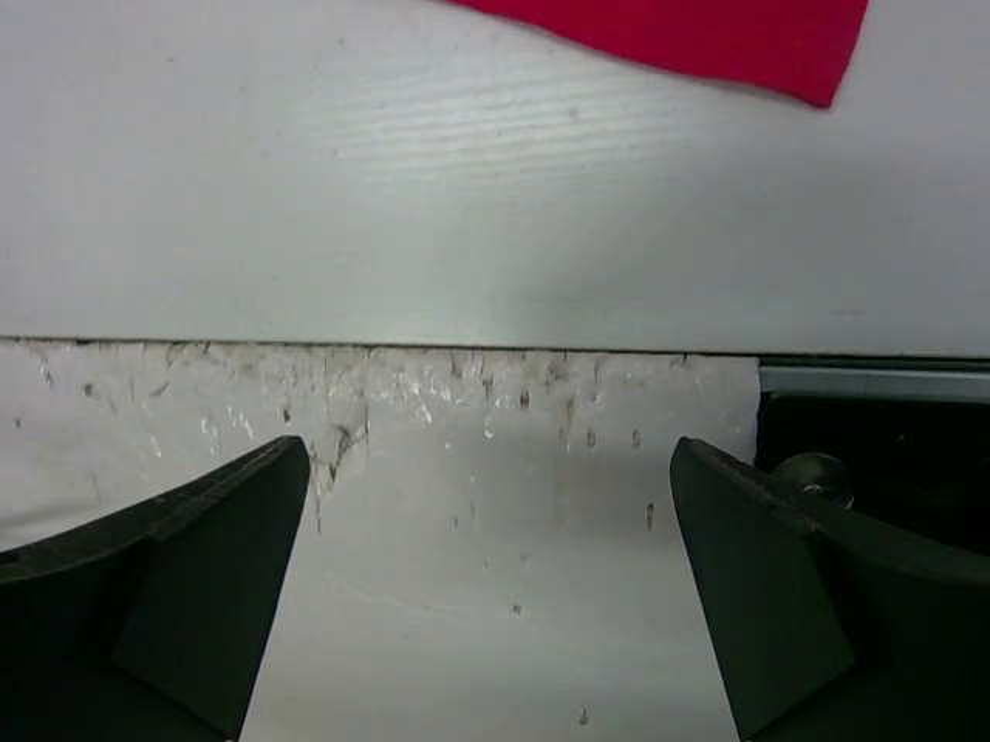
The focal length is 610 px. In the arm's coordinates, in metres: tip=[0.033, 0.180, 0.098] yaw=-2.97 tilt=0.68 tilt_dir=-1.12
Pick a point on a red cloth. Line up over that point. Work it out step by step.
Red cloth: pixel (792, 47)
Where the gripper would land: (546, 372)
Offset right in the picture: about 0.080 m
Offset up in the picture: about 0.112 m
Picture right, in the arm's axes = (cos(yaw), sin(yaw)) = (cos(-2.97), sin(-2.97)) = (-0.985, -0.171)
Picture up, in the arm's axes = (-sin(yaw), cos(yaw)) = (0.171, -0.985)
Move = offset right * picture right + offset up * picture up = 0.080 * (-0.985, -0.171) + 0.112 * (0.171, -0.985) = (-0.060, -0.124) m
Target = tip + move = (0.033, 0.180) + (-0.060, -0.124) = (-0.027, 0.056) m
Distance to move = sqrt((-0.060)^2 + (-0.124)^2) = 0.138 m
Lined up before moving (within 0.02 m)? 0.138 >= 0.02, so no
